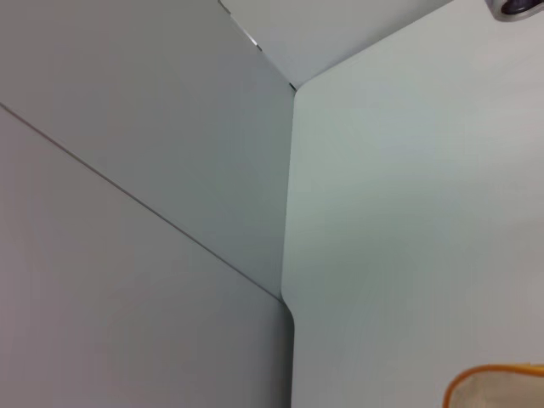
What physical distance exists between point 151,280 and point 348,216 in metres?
0.27

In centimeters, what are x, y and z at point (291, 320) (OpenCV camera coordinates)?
(3.0, 13.7, 62.1)

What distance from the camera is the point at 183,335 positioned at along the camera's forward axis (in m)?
0.48

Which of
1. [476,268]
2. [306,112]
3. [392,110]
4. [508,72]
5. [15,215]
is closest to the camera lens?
[15,215]

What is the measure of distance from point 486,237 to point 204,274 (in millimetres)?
283

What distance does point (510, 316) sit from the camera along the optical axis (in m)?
0.45

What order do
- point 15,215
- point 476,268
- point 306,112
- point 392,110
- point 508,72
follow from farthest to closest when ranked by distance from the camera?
1. point 306,112
2. point 392,110
3. point 508,72
4. point 476,268
5. point 15,215

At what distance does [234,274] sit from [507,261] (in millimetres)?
276

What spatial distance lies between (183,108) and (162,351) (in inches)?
11.32

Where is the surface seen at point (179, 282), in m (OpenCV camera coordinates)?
(-0.084, 0.074, 0.504)

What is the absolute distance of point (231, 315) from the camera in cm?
54.8

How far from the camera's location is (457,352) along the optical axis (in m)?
0.47

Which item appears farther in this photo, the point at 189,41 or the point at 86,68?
the point at 189,41

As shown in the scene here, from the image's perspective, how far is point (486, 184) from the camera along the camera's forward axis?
1.774 ft

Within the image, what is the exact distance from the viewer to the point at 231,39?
2.522ft

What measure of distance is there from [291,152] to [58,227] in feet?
1.43

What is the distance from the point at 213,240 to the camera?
22.39 inches

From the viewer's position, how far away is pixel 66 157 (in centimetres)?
45.0

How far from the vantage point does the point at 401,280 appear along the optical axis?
0.54 m

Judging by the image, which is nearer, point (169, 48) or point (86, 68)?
point (86, 68)

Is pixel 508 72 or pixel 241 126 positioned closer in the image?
pixel 508 72

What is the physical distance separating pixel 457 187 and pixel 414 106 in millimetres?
157

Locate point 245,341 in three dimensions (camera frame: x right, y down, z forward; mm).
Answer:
(-22, 143, 551)
